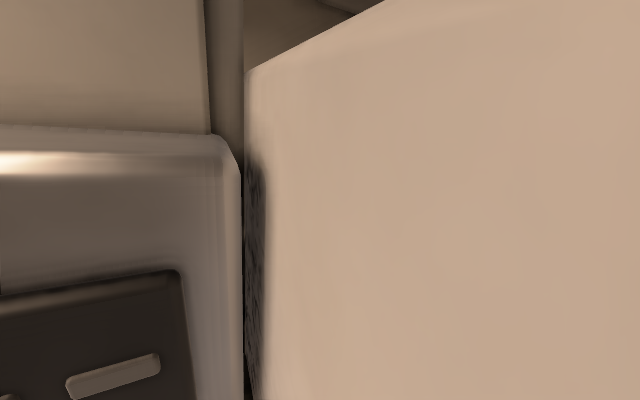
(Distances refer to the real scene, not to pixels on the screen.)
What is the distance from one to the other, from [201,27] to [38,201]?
0.198m

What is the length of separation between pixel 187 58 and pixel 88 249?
190 millimetres

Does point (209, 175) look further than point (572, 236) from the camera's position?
Yes

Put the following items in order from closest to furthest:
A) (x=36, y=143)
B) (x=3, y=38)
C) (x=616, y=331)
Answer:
1. (x=616, y=331)
2. (x=36, y=143)
3. (x=3, y=38)

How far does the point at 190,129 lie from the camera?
0.253 meters

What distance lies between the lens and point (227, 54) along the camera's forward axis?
0.256 meters

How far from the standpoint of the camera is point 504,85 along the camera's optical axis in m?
0.039

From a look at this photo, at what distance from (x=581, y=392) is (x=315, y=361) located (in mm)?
116

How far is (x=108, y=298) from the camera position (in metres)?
0.160

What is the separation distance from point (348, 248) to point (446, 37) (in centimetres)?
6.7

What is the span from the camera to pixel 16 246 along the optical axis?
14.2 cm

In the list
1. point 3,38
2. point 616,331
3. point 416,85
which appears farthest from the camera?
point 3,38

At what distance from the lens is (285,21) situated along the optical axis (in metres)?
1.005

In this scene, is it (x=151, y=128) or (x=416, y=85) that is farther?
(x=151, y=128)

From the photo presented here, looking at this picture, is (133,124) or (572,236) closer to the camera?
(572,236)

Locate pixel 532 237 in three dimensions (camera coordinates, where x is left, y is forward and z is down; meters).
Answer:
(-0.034, 0.037, 0.006)

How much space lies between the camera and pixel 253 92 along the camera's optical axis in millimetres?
232

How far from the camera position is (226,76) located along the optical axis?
0.263 m

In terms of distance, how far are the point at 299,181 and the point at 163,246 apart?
0.422ft

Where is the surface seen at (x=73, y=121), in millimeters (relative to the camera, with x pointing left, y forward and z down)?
(226, 212, -72)

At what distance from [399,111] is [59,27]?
0.290 meters

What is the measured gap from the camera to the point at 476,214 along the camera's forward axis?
0.145ft

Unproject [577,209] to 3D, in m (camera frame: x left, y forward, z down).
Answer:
(-0.036, 0.032, 0.001)
